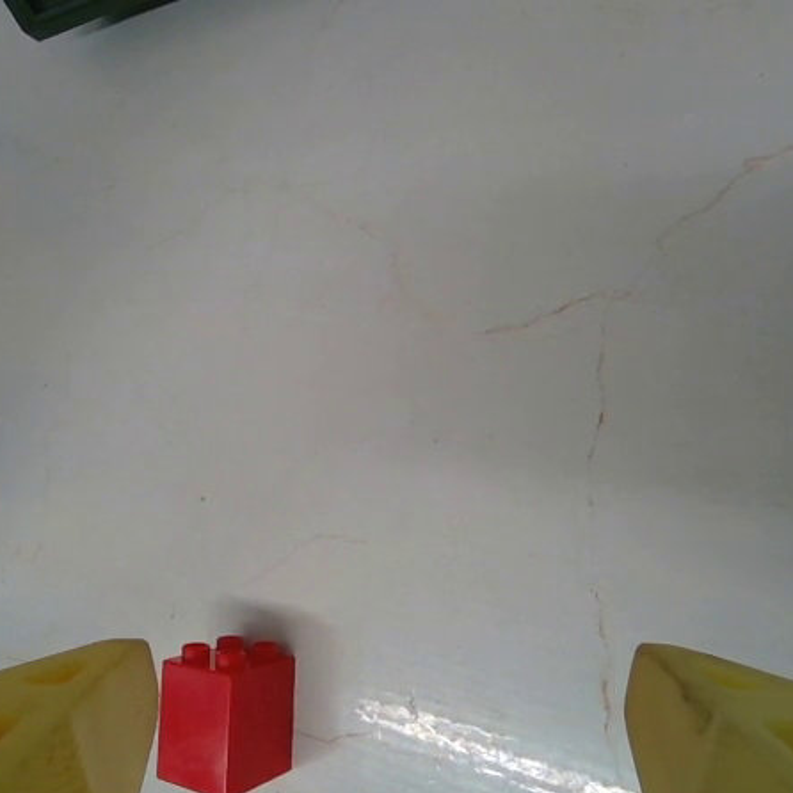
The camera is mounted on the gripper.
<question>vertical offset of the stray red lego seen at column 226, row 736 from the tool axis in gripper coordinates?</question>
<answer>down by 10.9 centimeters</answer>
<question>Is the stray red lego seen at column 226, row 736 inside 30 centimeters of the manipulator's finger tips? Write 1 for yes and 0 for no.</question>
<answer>1</answer>
